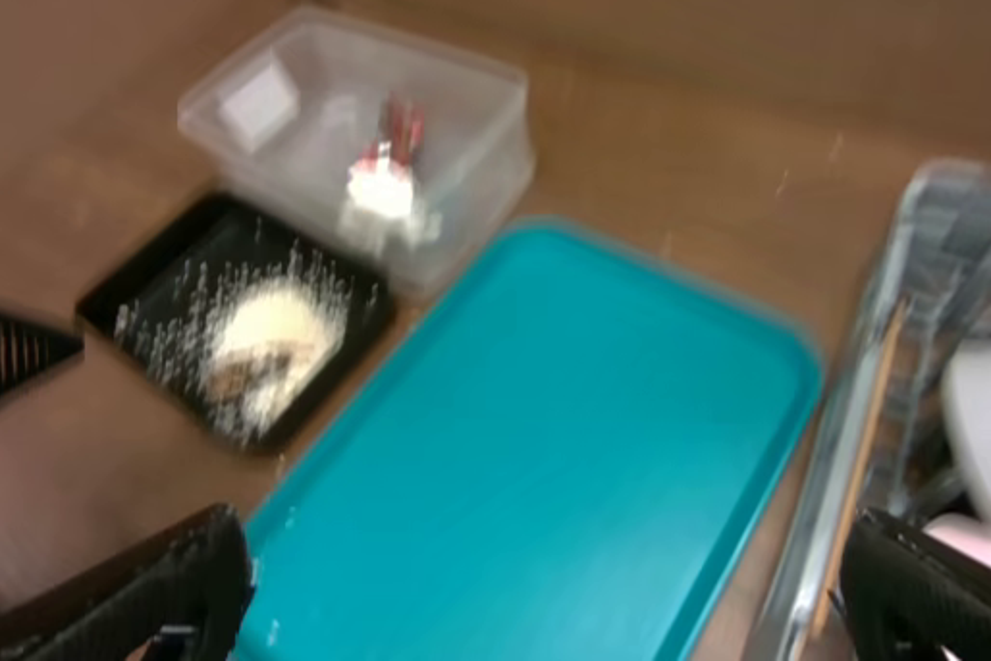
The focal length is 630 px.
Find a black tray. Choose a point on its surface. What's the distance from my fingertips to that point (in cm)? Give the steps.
Where the fingertips would meet: pixel (540, 541), depth ~ 9.5 cm
Black tray: pixel (224, 237), depth ~ 64.8 cm
Ahead = object depth - fingertip depth = 64.8 - 9.5 = 55.3 cm
Right of the fingertips ~ -33.0 cm
Down from the fingertips ~ -11.1 cm
Distance = sqrt(ahead**2 + right**2 + down**2) = sqrt(55.3**2 + (-33.0)**2 + (-11.1)**2) = 65.3 cm
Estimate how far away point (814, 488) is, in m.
0.363
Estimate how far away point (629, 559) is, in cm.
41.4
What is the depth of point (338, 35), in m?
0.652
